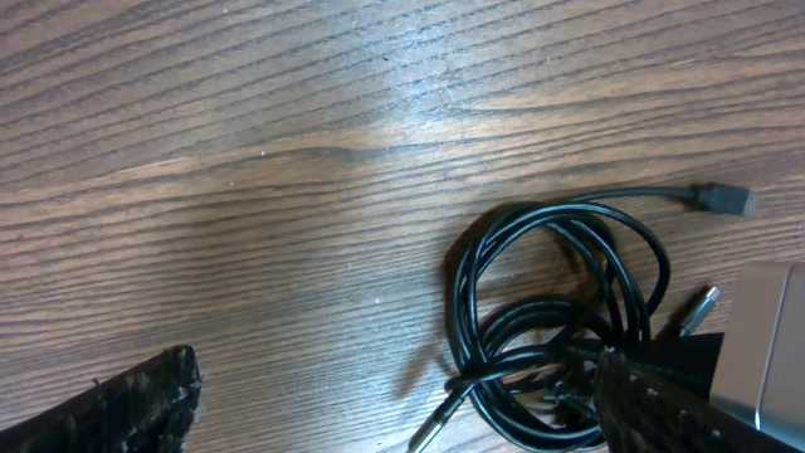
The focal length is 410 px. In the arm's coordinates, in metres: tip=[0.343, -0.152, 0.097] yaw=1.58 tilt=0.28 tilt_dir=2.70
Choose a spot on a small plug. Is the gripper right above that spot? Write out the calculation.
Small plug: pixel (722, 199)
Spot straight below the gripper: (374, 252)
Error right in the image ≈ 0.181 m
Error up in the image ≈ 0.025 m
Image right, in the arm's axes = (cos(yaw), sin(yaw)) = (cos(1.58), sin(1.58)) = (-0.009, 1.000)
Image up, in the arm's axes = (-sin(yaw), cos(yaw)) = (-1.000, -0.009)
Move = error right × image right + error up × image up = 0.181 × (-0.009, 1.000) + 0.025 × (-1.000, -0.009) = (-0.027, 0.181) m
New position = tip + move = (0.343, -0.152) + (-0.027, 0.181) = (0.316, 0.029) m
Length of the move = √((-0.027)² + 0.181²) = 0.183 m
Lined up (within 0.02 m)? 0.183 ≥ 0.02, so no
